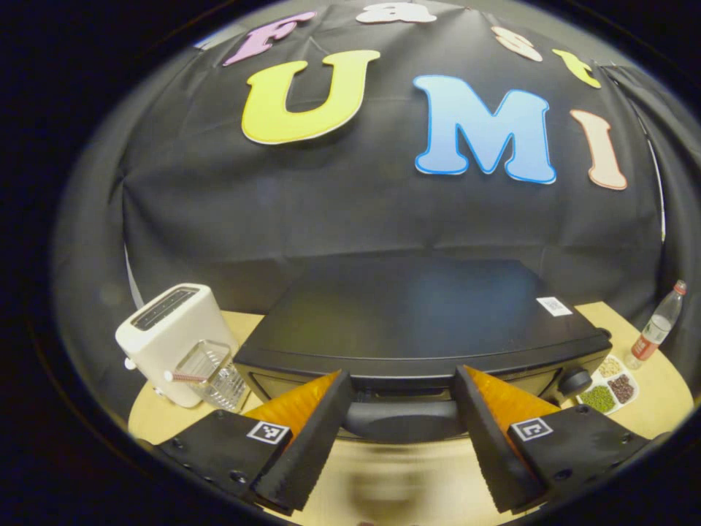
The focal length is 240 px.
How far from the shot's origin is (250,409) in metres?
0.286

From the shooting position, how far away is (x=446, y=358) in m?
0.147

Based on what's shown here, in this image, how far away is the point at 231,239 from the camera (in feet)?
1.647

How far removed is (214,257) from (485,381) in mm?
609

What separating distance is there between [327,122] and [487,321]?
1.561 feet

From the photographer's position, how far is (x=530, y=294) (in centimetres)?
20.7

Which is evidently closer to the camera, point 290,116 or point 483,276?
point 483,276

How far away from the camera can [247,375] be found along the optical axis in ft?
0.540

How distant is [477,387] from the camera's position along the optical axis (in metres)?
0.096

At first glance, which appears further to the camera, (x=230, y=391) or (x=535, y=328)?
(x=230, y=391)

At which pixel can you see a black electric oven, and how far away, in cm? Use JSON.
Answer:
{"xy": [412, 314], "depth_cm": 20.7}

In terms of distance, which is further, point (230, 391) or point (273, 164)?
point (273, 164)

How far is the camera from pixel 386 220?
458mm

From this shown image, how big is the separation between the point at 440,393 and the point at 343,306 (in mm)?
133

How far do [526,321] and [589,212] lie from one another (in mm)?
491

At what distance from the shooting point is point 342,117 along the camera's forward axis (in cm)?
38.7

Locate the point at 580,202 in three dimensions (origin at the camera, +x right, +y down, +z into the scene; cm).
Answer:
(53.0, -17.5, 33.0)

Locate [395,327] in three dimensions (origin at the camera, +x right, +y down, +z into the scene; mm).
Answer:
(37, 63, 191)
